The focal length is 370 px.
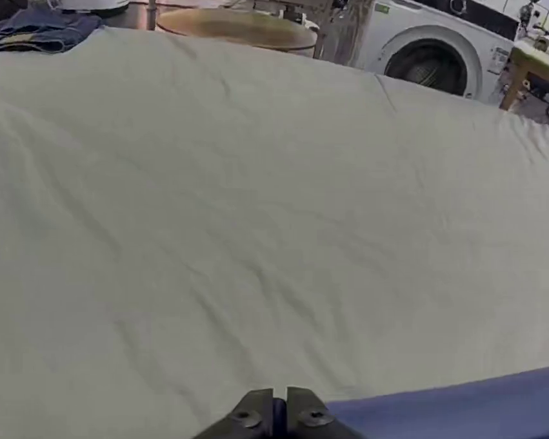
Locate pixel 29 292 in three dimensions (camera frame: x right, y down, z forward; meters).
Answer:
(-0.192, 0.056, 0.244)

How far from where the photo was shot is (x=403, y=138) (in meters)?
0.58

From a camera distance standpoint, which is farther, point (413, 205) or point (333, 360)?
point (413, 205)

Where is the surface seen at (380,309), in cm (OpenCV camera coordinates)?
(9.2, 7.8, 30.4)

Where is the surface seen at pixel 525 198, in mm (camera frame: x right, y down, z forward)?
(421, -39, 526)

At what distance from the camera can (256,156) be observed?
1.457 feet

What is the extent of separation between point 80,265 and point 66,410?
12.2 cm

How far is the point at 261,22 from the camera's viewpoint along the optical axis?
1680 millimetres

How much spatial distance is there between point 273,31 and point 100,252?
1.56 m

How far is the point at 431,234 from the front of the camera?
397 mm

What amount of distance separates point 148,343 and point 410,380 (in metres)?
0.20

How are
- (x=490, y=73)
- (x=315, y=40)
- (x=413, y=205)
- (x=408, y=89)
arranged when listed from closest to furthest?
1. (x=413, y=205)
2. (x=408, y=89)
3. (x=490, y=73)
4. (x=315, y=40)

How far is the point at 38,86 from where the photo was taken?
49.3 centimetres

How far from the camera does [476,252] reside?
390 millimetres

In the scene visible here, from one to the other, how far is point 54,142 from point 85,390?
1.018ft

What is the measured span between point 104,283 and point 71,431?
0.12 m

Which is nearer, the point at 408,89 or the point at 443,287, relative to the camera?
the point at 443,287

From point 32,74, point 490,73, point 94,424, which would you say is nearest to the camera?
point 94,424

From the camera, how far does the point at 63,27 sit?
673 mm

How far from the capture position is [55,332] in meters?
0.23

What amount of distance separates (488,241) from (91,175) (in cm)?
47.1

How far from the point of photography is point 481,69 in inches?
48.15

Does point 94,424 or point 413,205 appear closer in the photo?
point 94,424
